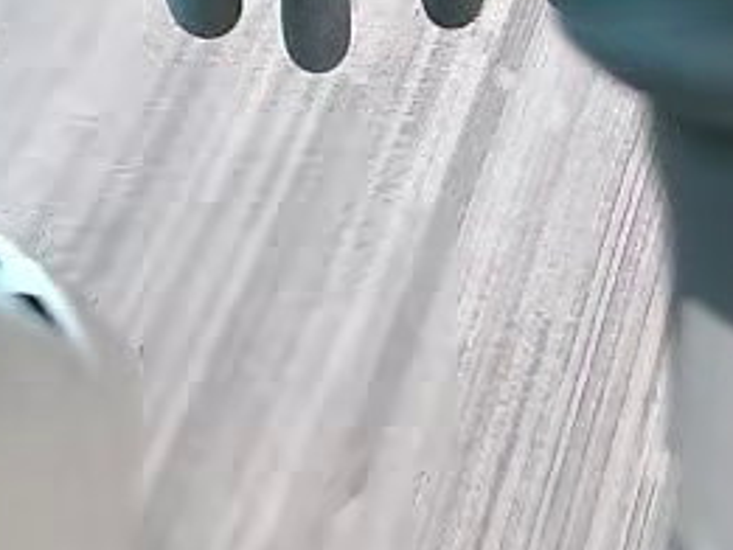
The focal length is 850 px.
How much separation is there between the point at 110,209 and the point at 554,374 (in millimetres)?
354

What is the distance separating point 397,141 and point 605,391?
264 mm

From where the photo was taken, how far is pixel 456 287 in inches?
24.21

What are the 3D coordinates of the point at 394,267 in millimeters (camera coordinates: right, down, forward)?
(19, -6, 590)

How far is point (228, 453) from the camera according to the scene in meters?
0.53

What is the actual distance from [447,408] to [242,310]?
0.17 meters

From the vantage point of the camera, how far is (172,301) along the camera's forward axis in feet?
1.69

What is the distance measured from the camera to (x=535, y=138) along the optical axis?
25.79 inches

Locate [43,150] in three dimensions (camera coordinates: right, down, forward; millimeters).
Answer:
(-187, -72, 478)

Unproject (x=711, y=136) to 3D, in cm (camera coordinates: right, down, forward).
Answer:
(2.4, -1.0, 5.9)

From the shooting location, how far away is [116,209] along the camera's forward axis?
0.50m

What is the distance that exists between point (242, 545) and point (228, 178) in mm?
225

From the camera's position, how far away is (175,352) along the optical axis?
1.688ft

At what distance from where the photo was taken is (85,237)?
49.0 cm

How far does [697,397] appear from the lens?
3.02 inches

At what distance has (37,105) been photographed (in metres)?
0.48

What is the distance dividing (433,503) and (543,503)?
0.10m
